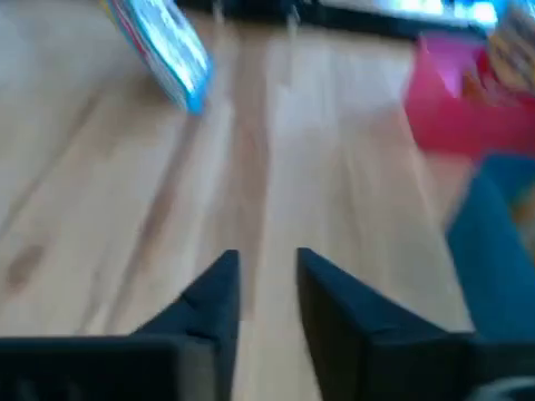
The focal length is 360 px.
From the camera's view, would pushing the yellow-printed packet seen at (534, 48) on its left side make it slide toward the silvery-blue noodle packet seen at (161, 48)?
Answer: No.
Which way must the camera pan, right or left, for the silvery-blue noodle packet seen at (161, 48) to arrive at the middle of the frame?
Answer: Left.
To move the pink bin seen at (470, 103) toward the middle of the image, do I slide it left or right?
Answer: Left.
